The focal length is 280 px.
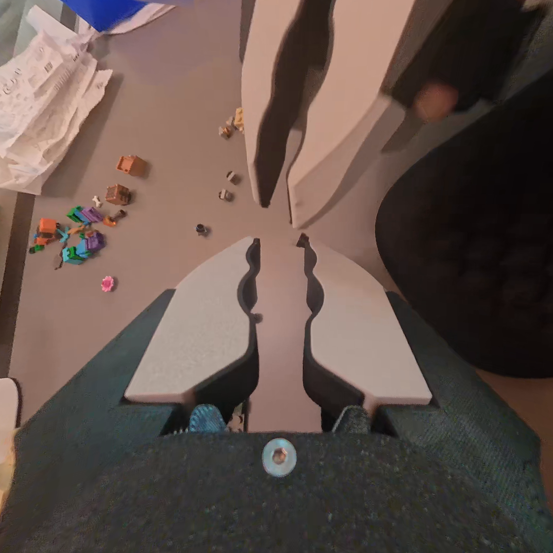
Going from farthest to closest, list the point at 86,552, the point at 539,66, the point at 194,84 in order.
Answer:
the point at 194,84
the point at 539,66
the point at 86,552

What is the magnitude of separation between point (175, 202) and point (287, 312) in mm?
153

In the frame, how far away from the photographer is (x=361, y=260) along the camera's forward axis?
0.181m

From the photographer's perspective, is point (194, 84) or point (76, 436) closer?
point (76, 436)

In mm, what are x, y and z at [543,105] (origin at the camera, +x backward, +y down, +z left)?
(-132, -85, -132)

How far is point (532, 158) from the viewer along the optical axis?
13.1 centimetres

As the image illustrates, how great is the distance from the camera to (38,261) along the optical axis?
0.349 metres

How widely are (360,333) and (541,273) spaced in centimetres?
10.8

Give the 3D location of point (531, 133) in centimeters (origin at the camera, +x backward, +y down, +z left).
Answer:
(-13.3, -7.1, -12.6)

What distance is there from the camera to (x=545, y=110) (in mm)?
131

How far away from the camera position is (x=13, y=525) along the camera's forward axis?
47mm

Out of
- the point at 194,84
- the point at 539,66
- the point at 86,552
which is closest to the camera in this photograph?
the point at 86,552

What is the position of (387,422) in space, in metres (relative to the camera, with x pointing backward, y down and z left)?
(-0.061, 0.030, -0.023)

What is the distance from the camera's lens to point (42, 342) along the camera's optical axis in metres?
0.317

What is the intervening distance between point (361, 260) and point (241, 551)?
15.9cm

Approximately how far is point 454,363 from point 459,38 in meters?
0.085

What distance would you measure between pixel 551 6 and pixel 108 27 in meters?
0.483

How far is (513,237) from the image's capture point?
13.1cm

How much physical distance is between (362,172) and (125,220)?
0.878ft

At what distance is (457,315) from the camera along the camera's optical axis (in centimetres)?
13.8

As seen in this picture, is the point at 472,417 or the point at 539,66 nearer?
the point at 472,417

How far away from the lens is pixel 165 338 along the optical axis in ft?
0.254
